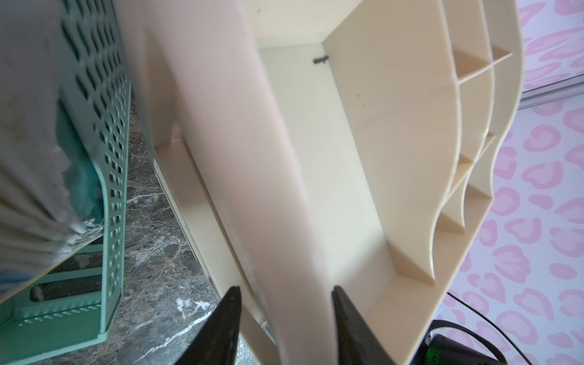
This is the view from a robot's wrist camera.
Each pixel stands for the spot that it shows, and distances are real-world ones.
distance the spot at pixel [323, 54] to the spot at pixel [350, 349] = 13.4 centimetres.
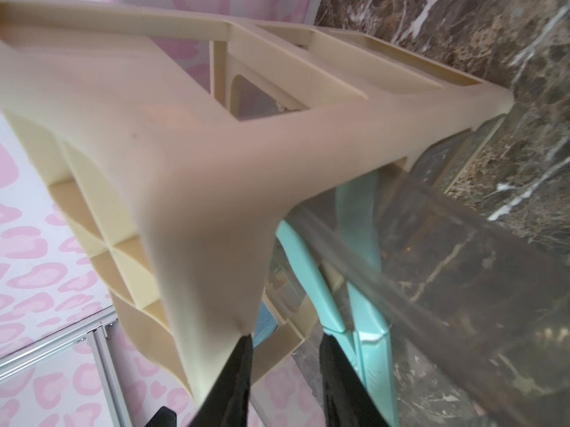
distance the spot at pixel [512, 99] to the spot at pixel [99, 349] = 82.1 centimetres.
